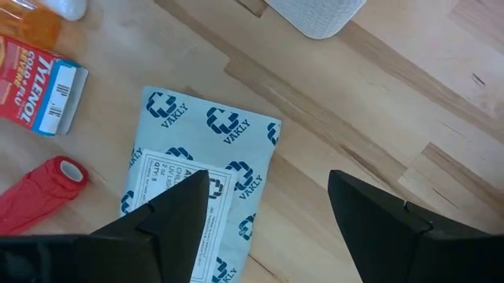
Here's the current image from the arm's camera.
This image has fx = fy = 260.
Which side edge of the image does the red tube at (39,192) fail to be nearer to than the pack at (213,145), right or left?
A: right
B: left
Answer:
A
After a vertical cut through the gripper's center, which piece, right or left, should I keep to get rid of the red tube at (39,192)?
A: right
B: left
Answer:
A
Placing a thin print of this photo face down on a lightbox and looking down through the paper, which side would the box at (39,86) appear on: left or right?
A: right
B: left
Answer:
A
